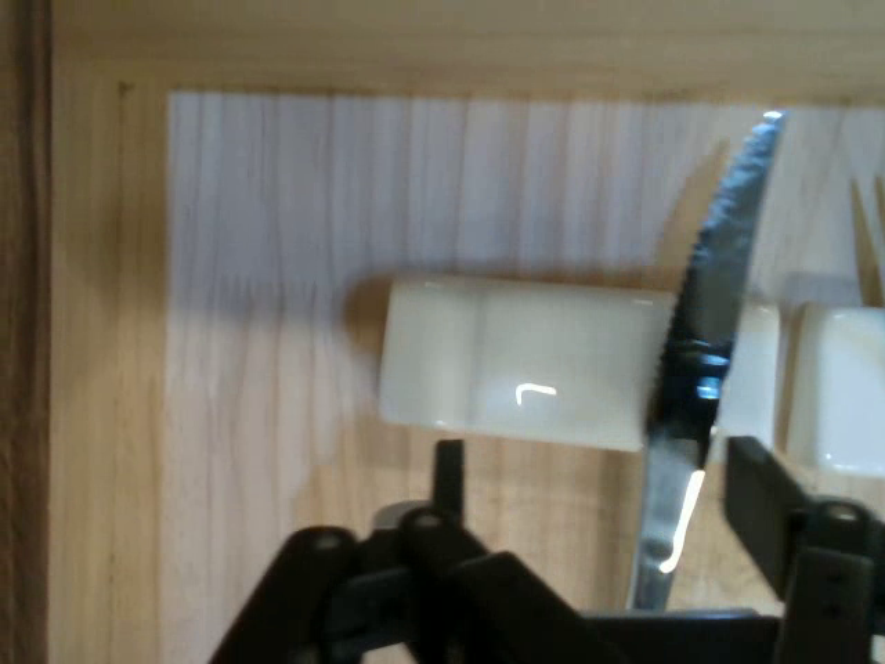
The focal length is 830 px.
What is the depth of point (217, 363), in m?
0.263
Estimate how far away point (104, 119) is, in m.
0.260
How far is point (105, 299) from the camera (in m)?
0.265
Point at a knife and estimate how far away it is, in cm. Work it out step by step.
Position in the image: (701, 338)
Opposite edges: (662, 349), (729, 365)
Size in the image = sqrt((729 - 662)^2 + (365 - 349)^2) = 69 px
Actual size: about 1.7 cm
Distance = focal length * actual size / size in the image = 830 * 1.7 / 69 = 20.4 cm
